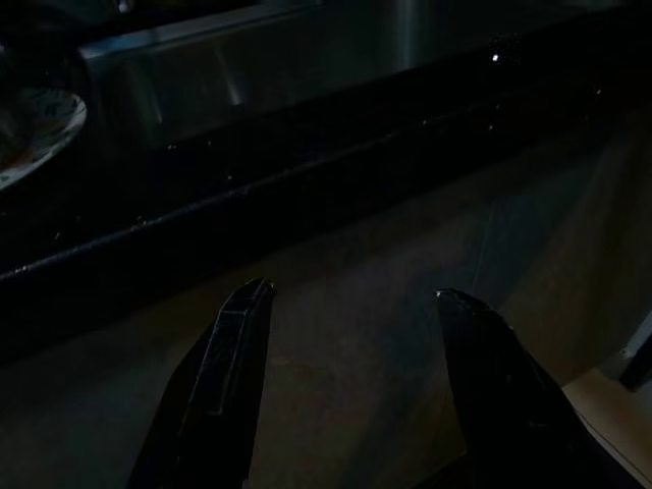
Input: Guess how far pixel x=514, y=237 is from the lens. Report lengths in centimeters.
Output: 39.4 centimetres
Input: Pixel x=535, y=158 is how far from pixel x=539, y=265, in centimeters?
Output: 16.9 centimetres
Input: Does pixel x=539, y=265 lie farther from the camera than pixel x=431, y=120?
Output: yes
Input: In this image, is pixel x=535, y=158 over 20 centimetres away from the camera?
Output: yes
